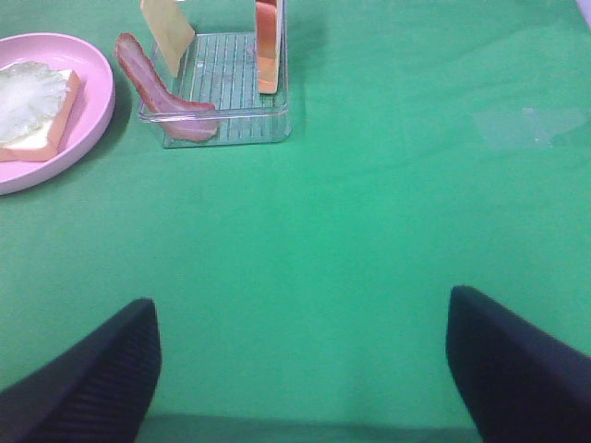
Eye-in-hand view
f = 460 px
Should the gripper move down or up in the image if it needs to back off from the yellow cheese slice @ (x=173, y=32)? down
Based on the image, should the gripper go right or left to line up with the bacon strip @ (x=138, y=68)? left
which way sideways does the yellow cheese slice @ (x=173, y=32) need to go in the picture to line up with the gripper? right
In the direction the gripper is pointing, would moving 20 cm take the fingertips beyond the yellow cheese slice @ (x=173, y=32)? nope
